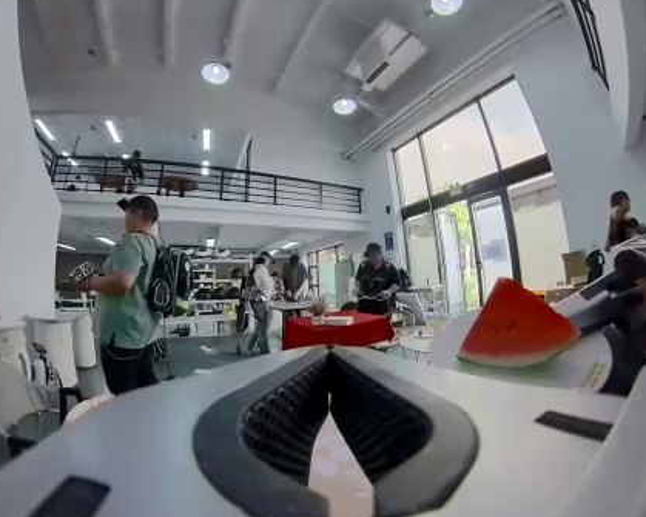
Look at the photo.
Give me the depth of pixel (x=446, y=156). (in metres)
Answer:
Close to 4.40 metres.
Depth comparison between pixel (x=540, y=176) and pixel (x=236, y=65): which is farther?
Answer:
Pixel (x=236, y=65), it's more distant.
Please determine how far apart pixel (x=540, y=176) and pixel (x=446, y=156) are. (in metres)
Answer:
I'd say 2.00 metres.
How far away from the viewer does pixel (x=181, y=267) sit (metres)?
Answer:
Approximately 1.35 metres.
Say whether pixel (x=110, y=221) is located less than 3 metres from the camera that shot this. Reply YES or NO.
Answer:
NO
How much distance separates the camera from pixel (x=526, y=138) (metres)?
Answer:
Roughly 2.93 metres from the viewpoint.
